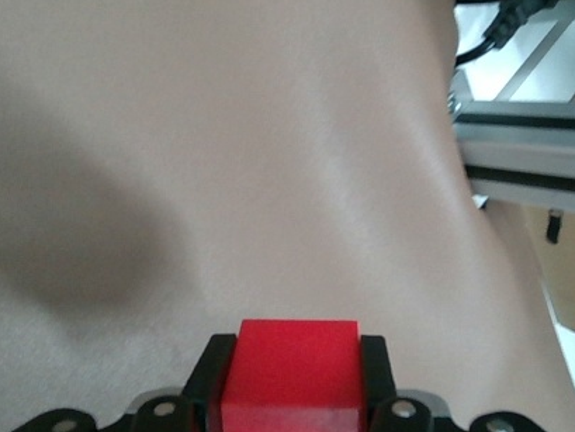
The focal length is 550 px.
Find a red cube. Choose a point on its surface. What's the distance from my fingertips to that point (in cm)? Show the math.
Where the fingertips would meet: at (299, 389), depth ≈ 16.4 cm
Red cube: at (293, 394), depth ≈ 13.4 cm
Forward = object depth - fingertip depth = 13.4 - 16.4 = -3.0 cm
Right of the fingertips ≈ 0.0 cm
Down from the fingertips ≈ -1.0 cm
Distance = sqrt(forward^2 + right^2 + down^2) = sqrt((-3.0)^2 + 0.0^2 + (-1.0)^2) = 3.2 cm
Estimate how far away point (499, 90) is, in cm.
36.7
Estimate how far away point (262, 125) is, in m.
0.221
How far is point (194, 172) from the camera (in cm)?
20.4
